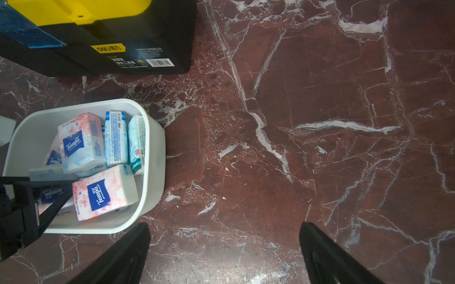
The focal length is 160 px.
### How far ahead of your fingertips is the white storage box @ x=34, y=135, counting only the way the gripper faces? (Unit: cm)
18.1 cm

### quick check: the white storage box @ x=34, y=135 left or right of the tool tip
left

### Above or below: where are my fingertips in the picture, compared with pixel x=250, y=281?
above

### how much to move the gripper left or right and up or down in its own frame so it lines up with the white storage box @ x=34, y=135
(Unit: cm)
left by 32.6 cm; down by 2.8 cm

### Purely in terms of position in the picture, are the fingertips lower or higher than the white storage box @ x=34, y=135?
lower

